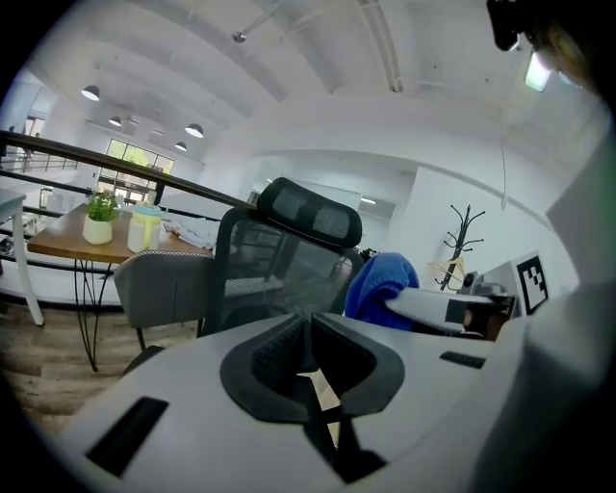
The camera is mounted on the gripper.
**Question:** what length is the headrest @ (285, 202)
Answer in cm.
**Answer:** 35.5cm.

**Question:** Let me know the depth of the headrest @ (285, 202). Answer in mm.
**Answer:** 453mm.

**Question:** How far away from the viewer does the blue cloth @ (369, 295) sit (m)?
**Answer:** 0.123m.

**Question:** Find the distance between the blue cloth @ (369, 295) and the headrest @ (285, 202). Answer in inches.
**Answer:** 15.6in.

